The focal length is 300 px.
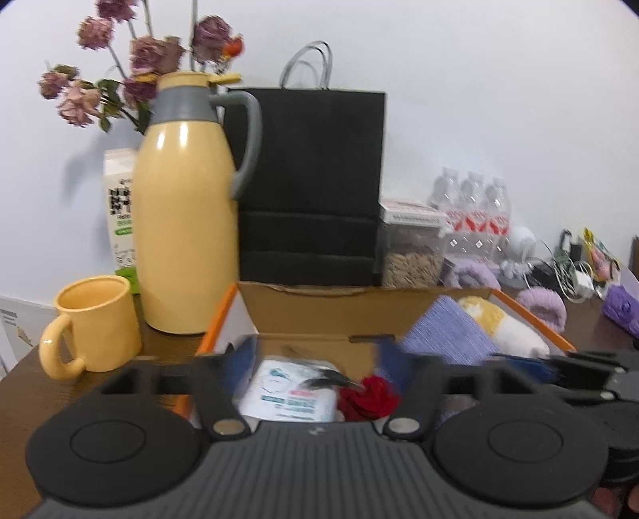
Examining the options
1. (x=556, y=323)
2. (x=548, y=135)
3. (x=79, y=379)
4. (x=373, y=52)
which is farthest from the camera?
(x=548, y=135)

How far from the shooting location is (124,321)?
252mm

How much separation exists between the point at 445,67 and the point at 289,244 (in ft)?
1.558

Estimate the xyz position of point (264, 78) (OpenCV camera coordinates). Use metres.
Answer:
(-0.097, -0.345, 0.465)

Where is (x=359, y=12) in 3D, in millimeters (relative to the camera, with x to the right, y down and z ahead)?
(82, -496, 421)

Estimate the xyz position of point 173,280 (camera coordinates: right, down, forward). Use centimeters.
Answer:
(-16.0, 1.5, 30.4)

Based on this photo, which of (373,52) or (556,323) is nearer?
(556,323)

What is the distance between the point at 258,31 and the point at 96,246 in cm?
57.8

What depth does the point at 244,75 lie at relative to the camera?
46.0cm

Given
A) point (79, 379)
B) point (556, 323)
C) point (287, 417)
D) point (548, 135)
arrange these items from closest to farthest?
point (287, 417)
point (79, 379)
point (556, 323)
point (548, 135)

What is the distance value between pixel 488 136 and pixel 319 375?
59.0 centimetres

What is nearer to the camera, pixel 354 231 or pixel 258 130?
pixel 258 130

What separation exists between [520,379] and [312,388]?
0.135 metres

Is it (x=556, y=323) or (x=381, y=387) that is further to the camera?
(x=556, y=323)

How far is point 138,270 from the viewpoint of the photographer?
31.4 centimetres

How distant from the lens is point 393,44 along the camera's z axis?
1.463 ft

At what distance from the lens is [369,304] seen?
33.0cm

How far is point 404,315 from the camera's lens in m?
0.340

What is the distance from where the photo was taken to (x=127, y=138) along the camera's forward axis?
481mm

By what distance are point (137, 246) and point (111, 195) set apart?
0.127 m

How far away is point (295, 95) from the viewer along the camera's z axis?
1.297 feet

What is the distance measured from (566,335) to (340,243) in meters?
0.411

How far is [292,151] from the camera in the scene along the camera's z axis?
1.385 ft
